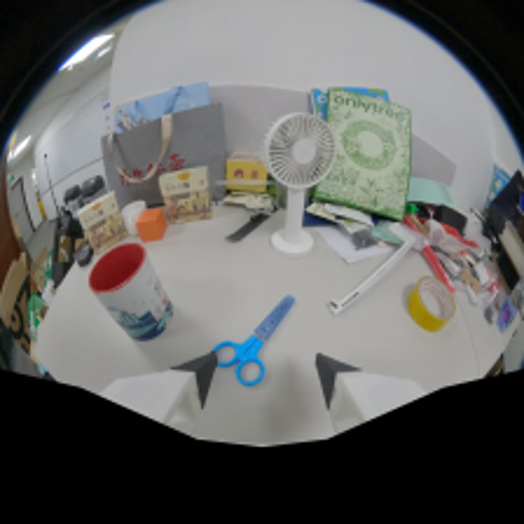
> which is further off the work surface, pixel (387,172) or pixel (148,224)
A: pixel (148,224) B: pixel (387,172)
B
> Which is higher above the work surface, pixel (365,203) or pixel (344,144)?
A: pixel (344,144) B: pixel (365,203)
A
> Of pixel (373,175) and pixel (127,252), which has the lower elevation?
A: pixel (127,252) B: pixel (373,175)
A
